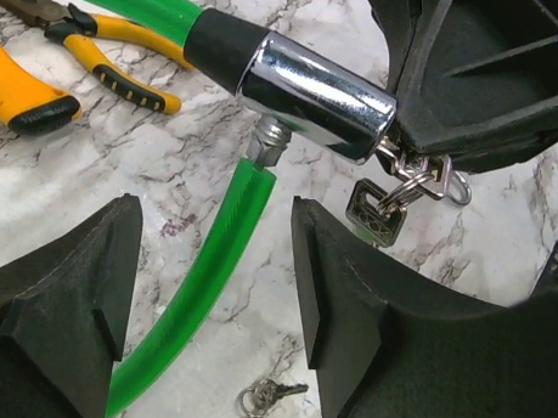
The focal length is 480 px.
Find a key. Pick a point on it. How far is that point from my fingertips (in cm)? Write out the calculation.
Where the fingertips would meet: at (215, 211), depth: about 14.9 cm
Key: at (377, 229), depth: about 14.1 cm
Forward = object depth - fingertip depth = 14.1 - 14.9 = -0.8 cm
Right of the fingertips: about 4.8 cm
Down from the fingertips: about 0.4 cm
Straight-line distance = sqrt(forward^2 + right^2 + down^2) = sqrt((-0.8)^2 + 4.8^2 + 0.4^2) = 4.9 cm
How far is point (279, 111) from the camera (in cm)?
12.6
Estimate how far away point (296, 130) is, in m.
0.130
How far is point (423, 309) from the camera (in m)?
0.065
